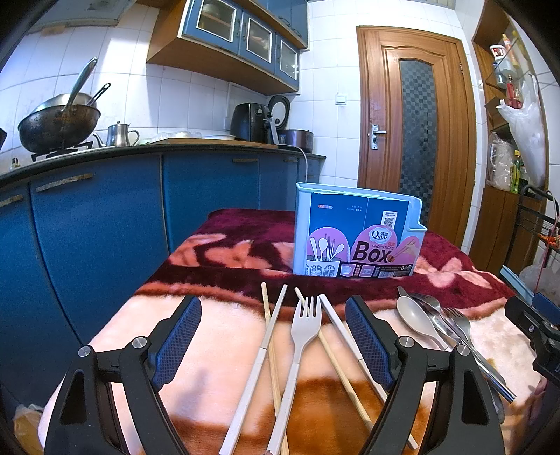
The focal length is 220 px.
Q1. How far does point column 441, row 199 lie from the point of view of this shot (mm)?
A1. 1123

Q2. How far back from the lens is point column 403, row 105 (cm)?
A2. 105.6

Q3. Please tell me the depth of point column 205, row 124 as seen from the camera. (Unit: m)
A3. 1.146

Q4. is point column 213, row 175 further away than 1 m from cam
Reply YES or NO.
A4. NO

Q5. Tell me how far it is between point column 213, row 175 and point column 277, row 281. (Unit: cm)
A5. 55.3

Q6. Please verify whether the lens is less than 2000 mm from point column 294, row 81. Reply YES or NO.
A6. YES

